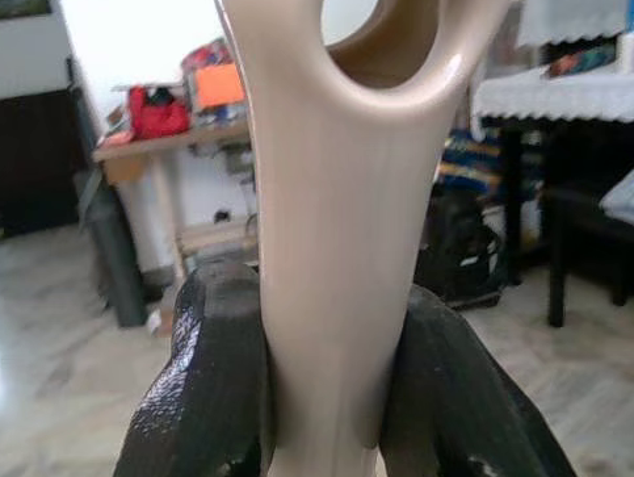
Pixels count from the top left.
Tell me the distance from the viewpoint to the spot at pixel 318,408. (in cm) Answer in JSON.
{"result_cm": 7.7}
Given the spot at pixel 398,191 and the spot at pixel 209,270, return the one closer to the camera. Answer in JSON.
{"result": "spot at pixel 398,191"}
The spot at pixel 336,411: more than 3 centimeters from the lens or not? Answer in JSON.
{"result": true}
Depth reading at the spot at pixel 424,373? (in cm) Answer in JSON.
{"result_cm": 7.4}
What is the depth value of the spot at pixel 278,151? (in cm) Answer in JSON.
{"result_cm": 6.1}
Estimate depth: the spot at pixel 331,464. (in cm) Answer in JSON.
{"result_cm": 8.5}
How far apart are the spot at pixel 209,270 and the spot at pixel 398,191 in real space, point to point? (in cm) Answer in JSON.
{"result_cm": 4.3}
